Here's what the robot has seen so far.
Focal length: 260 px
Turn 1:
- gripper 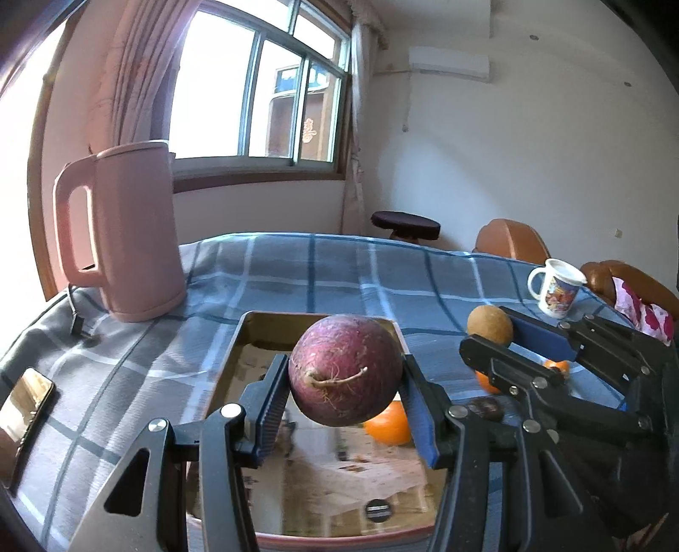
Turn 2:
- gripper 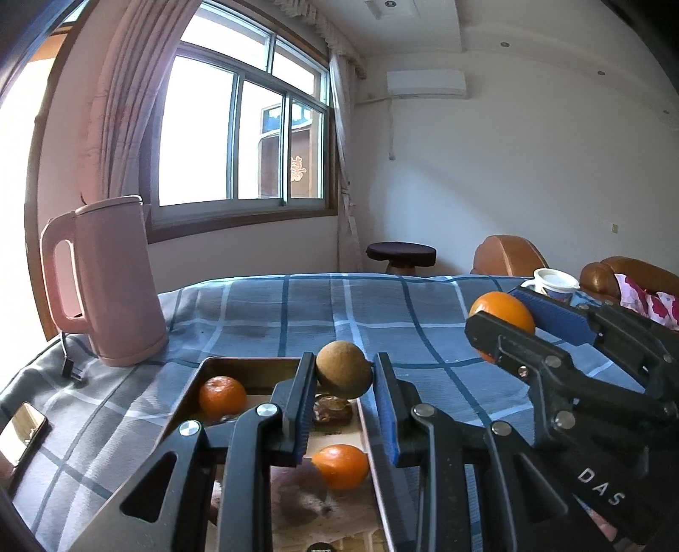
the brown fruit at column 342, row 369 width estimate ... 2.4 centimetres.
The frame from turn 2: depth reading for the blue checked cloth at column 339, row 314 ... 41.0 centimetres.
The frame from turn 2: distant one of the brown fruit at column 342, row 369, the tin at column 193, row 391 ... The tin.
